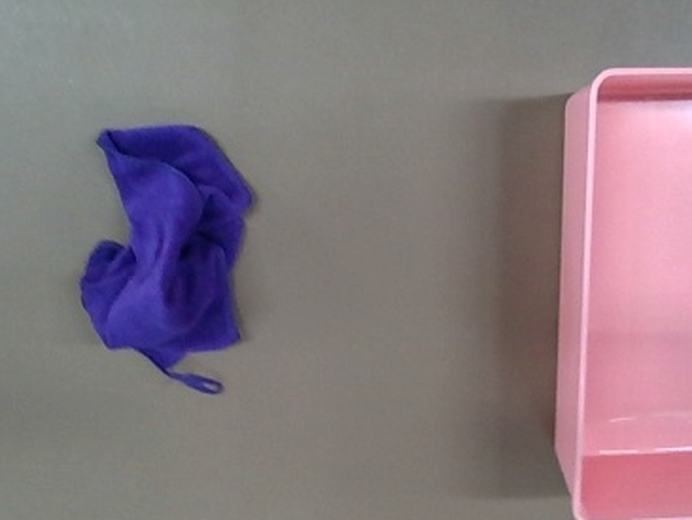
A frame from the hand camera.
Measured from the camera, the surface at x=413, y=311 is 59 centimeters away.
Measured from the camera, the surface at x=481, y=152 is 57 centimeters away.
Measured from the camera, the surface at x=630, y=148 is 57 centimeters away.
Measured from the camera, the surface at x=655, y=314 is 58 centimeters away.
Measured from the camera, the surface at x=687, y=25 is 55 centimeters away.
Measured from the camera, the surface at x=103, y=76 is 57 centimeters away.
